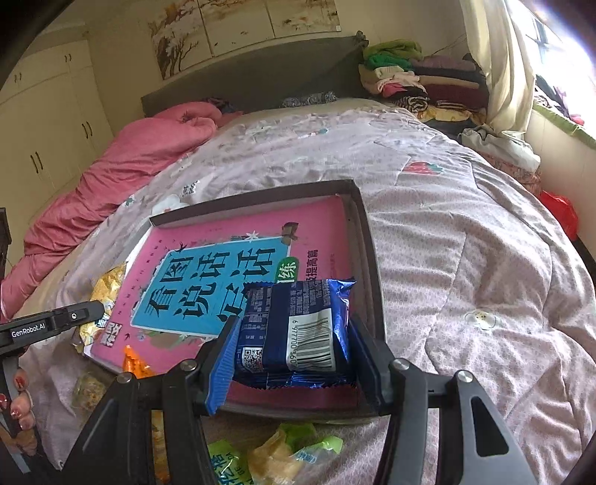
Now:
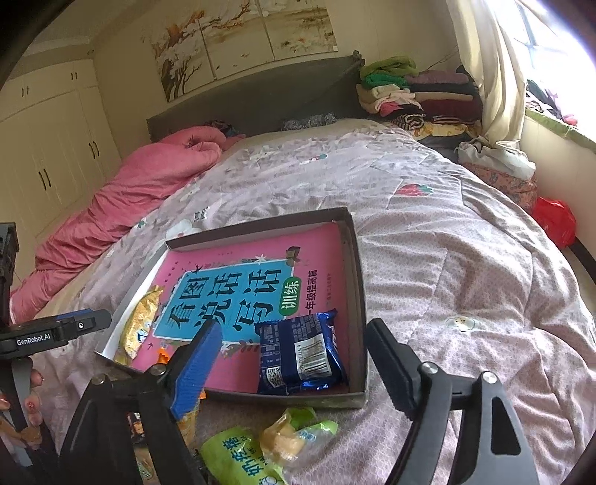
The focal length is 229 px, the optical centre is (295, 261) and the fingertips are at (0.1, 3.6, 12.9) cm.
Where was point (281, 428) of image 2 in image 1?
[274, 449]
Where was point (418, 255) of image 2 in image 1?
[434, 238]
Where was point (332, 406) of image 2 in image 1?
[336, 423]
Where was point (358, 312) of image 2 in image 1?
[368, 301]
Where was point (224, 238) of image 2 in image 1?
[212, 213]
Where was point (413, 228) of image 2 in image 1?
[426, 208]
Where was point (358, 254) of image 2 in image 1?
[369, 230]
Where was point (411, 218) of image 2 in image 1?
[423, 197]
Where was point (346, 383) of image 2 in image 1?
[354, 389]
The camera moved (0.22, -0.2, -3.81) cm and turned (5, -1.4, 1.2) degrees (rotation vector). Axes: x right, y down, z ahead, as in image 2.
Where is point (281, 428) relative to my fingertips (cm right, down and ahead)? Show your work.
In image 1: (274, 449)
Lens distortion: too large to triangulate
Depth by eye: about 11.9 cm
Right of the camera: about -0.9 cm
Down from the camera: about 10.8 cm
From the fingertips = (right, down, depth) - fingertips = (-0.9, 10.8, 11.9) - (0.1, 3.6, 12.9) = (-1.0, 7.2, -1.0) cm
If I closed now, would that point be between the fingertips? no
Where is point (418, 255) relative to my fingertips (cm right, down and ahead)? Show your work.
In image 1: (434, 238)
Lens distortion: too large to triangulate
Depth by eye: about 22.3 cm
Right of the camera: about 13.4 cm
Down from the camera: about -0.6 cm
From the fingertips = (right, down, depth) - fingertips = (13.4, -0.6, 22.3) - (0.1, 3.6, 12.9) = (13.3, -4.2, 9.4) cm
If I closed now, would that point be between the fingertips? no
